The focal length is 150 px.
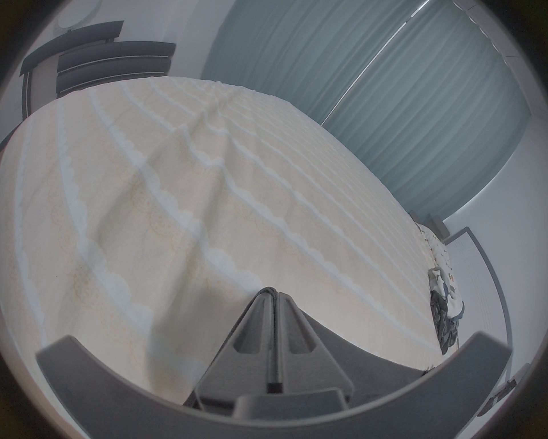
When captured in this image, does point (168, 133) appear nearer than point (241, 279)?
No

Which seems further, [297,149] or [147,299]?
[297,149]

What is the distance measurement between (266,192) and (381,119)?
152.6 centimetres

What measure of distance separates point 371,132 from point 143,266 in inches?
64.85

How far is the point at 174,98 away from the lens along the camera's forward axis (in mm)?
228

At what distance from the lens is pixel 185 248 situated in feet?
0.343

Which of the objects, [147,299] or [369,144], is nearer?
[147,299]

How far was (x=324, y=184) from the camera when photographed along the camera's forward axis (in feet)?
1.026

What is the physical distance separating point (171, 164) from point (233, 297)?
0.148 meters

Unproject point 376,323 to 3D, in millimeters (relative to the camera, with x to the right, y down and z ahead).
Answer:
(148, 149, 160)

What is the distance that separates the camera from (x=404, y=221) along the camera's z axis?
710mm

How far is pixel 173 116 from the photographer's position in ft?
0.632

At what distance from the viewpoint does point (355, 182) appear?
1.564 ft

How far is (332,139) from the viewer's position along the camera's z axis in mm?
841

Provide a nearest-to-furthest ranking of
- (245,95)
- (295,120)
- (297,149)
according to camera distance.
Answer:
(297,149)
(245,95)
(295,120)

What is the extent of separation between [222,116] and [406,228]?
3.056ft

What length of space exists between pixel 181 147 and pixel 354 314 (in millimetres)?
298

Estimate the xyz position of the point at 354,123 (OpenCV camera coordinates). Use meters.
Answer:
(0.746, -0.885, 1.117)

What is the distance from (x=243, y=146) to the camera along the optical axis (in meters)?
0.233

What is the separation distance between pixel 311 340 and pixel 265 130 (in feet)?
1.288

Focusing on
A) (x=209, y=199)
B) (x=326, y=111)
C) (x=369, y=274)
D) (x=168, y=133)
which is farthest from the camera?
(x=326, y=111)

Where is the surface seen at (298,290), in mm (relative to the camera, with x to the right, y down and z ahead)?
(24, 69, 137)

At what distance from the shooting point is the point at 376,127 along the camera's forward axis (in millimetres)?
1050
